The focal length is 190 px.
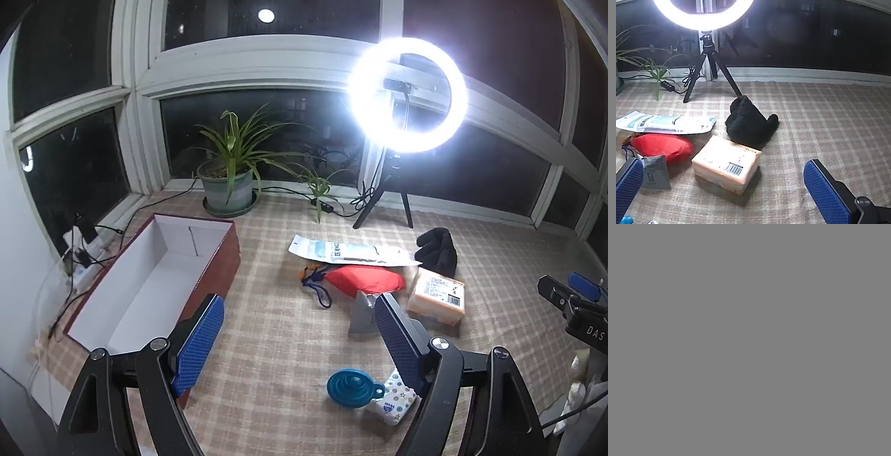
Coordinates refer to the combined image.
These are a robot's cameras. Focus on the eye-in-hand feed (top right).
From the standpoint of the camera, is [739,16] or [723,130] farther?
[723,130]

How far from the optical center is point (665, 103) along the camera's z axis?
1.772 ft

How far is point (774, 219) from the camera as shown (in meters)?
0.300

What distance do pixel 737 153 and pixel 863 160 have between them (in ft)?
1.014

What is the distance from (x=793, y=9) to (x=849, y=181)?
527mm

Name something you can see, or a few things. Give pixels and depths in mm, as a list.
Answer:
- plaid cloth (829, 113): 543 mm

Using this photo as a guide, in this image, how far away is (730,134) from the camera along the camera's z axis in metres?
0.381

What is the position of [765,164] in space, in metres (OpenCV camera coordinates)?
(0.027, 0.110, 0.395)

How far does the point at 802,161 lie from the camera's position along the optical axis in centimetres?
40.5

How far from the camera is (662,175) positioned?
1.035 feet

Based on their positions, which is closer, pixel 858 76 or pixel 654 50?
pixel 654 50

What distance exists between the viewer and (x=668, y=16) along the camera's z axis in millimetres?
402

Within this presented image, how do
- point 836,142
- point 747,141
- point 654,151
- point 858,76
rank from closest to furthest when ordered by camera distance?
point 654,151 → point 747,141 → point 836,142 → point 858,76

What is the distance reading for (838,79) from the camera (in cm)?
70.9

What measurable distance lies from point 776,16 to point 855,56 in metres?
0.360

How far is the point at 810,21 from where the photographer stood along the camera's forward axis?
0.588 metres

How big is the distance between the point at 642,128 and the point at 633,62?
0.885ft

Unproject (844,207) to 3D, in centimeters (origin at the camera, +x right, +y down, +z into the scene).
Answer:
(4.2, 4.2, 7.0)
